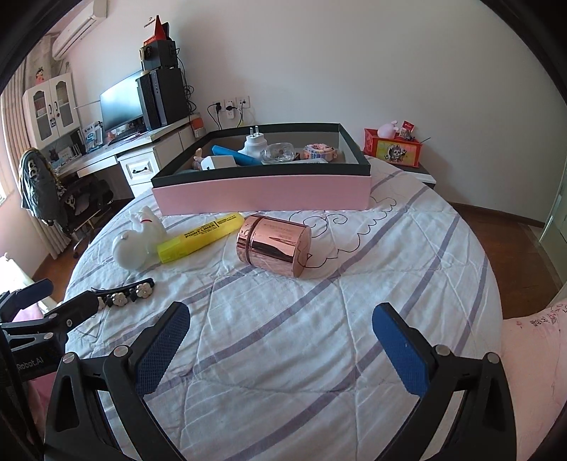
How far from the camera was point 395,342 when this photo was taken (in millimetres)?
82

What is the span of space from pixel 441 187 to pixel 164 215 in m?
1.822

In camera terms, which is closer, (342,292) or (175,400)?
(175,400)

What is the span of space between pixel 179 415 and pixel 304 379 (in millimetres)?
88

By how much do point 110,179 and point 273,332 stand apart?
245.8 centimetres

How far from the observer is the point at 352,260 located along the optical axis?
7.55 inches

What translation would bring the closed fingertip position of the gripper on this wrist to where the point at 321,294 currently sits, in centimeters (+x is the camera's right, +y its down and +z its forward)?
(3.2, 0.4, 4.0)

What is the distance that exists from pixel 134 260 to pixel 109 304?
54 mm

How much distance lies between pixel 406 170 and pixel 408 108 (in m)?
0.459

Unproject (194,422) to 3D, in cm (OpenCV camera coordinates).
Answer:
(-5.4, 11.4, 9.5)

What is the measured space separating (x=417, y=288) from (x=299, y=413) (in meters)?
0.136

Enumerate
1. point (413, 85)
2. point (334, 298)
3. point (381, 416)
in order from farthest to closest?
1. point (413, 85)
2. point (334, 298)
3. point (381, 416)

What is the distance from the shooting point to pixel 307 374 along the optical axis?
0.121 m

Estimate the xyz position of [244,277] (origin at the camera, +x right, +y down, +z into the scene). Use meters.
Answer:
(-0.030, 0.031, 0.189)

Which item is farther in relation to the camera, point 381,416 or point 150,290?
point 150,290

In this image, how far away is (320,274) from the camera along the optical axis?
0.184 m

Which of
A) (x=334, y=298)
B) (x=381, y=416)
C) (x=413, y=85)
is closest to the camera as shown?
(x=381, y=416)

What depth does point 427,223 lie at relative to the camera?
0.219 meters

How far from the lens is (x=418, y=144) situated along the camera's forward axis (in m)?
0.989

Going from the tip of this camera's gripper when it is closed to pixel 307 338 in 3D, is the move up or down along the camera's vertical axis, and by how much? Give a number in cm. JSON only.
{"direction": "down", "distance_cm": 3.0}

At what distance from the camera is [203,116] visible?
4.088 ft

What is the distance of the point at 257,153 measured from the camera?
0.336 meters

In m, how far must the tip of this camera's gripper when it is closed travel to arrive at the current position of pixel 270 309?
0.038

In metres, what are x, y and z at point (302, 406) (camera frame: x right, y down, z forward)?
(0.014, 0.099, 0.105)

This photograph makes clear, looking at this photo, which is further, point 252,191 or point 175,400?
point 252,191

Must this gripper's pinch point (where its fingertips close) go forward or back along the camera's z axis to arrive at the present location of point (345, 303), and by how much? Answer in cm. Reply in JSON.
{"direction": "forward", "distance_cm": 3.1}

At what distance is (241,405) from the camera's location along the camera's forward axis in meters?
0.107
